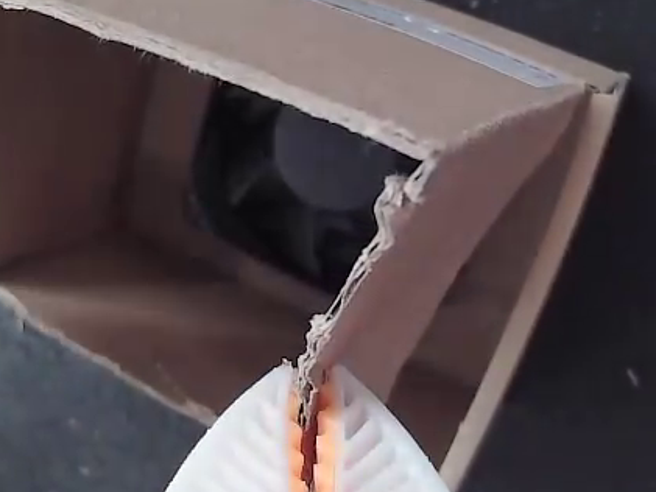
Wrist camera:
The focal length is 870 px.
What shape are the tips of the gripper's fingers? Tapered with rounded outer sides
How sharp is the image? Slightly soft and blurry
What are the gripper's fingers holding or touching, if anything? They are gripping the torn edge of a piece of cardboard.
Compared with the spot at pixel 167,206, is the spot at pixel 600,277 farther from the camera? no
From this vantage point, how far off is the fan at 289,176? roughly 284 millimeters
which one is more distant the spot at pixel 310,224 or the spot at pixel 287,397 the spot at pixel 310,224
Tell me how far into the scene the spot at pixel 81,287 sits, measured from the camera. roughly 292 millimeters
